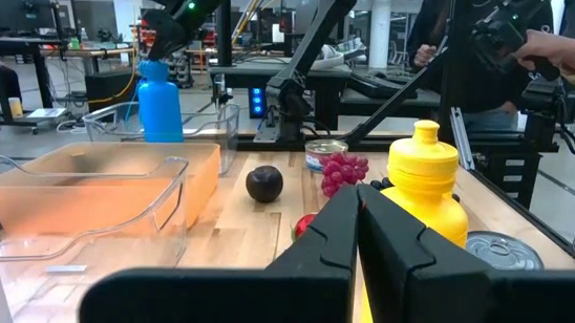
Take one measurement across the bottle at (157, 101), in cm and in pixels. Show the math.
Physical size ≈ 7.4 cm
Endpoints: (139, 103), (179, 99)
Apparent size = sqrt((179 - 139)^2 + (103 - 99)^2) = 40 px
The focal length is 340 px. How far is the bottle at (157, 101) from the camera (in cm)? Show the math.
Depth = focal length * physical size / apparent size = 340 * 7.4 / 40 = 62.9 cm
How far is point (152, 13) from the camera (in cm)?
56.4
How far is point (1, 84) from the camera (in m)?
3.870
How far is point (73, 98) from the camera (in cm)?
464.4
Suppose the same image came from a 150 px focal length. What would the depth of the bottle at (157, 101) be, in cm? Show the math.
Depth = focal length * physical size / apparent size = 150 * 7.4 / 40 = 27.8 cm
